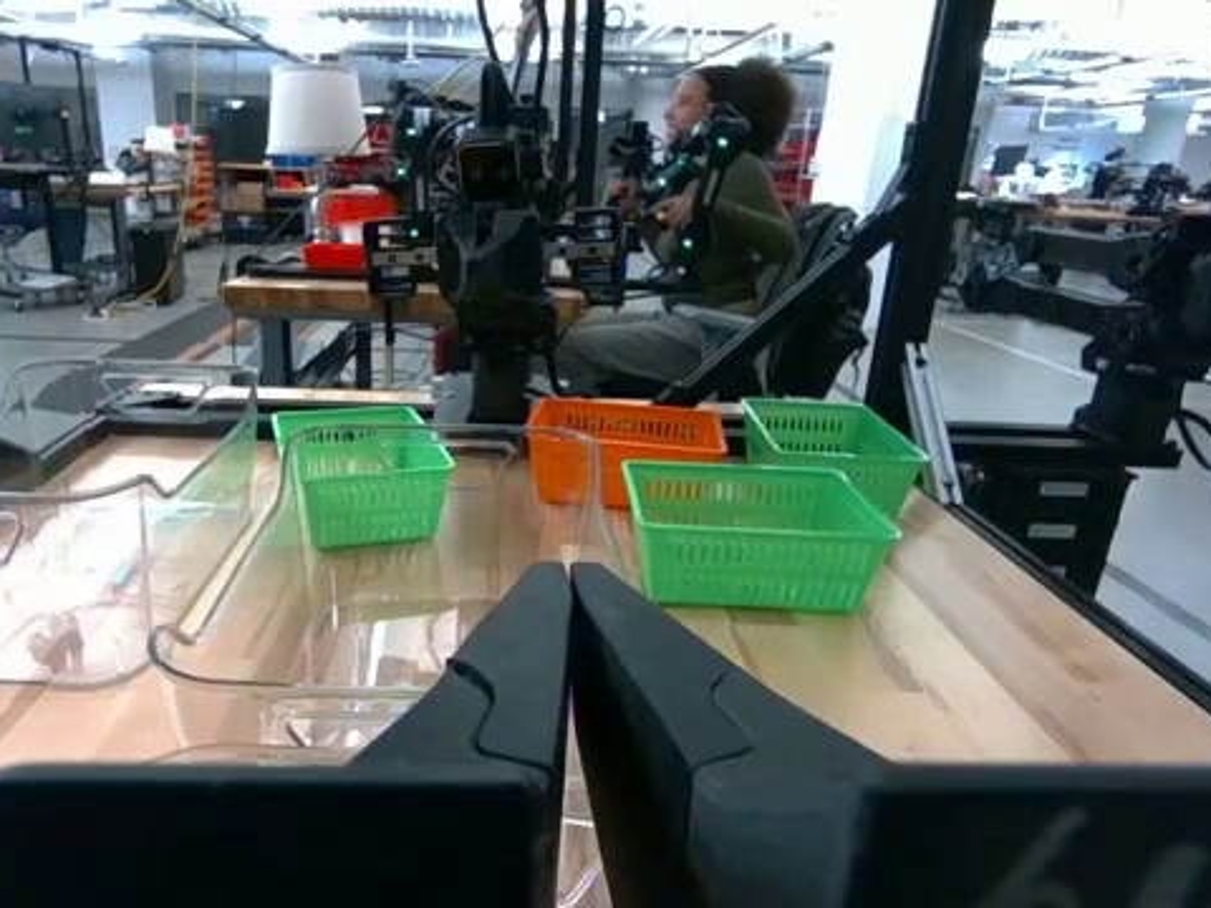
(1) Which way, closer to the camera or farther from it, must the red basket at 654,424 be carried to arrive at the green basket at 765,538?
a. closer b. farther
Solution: a
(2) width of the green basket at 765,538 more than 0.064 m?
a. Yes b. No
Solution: a
